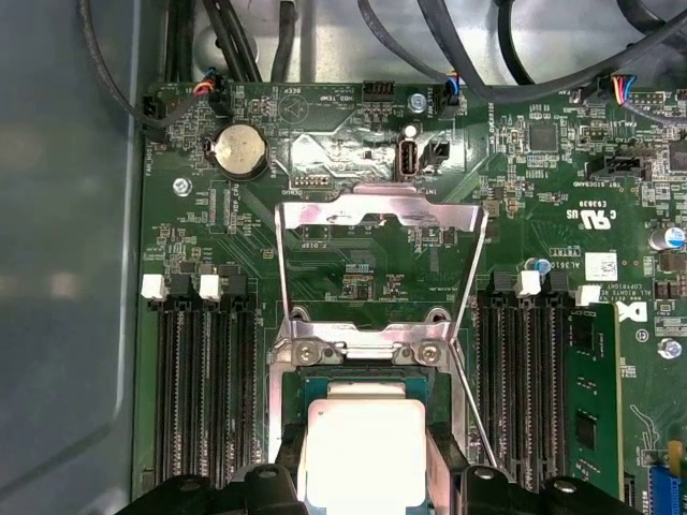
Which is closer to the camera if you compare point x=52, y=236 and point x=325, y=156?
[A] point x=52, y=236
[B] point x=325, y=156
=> [A] point x=52, y=236
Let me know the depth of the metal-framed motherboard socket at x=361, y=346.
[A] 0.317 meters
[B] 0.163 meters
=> [B] 0.163 meters
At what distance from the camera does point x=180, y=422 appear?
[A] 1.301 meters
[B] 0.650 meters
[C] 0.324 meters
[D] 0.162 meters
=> [D] 0.162 meters
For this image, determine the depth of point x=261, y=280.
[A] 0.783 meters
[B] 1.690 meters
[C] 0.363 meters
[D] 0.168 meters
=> [D] 0.168 meters
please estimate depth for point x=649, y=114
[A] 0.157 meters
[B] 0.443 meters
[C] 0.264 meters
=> [A] 0.157 meters
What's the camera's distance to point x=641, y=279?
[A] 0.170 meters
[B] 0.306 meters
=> [A] 0.170 meters
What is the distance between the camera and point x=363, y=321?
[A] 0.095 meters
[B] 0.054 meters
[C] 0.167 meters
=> [C] 0.167 meters
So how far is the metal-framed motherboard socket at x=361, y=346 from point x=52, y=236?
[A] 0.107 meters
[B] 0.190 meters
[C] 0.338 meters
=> [A] 0.107 meters
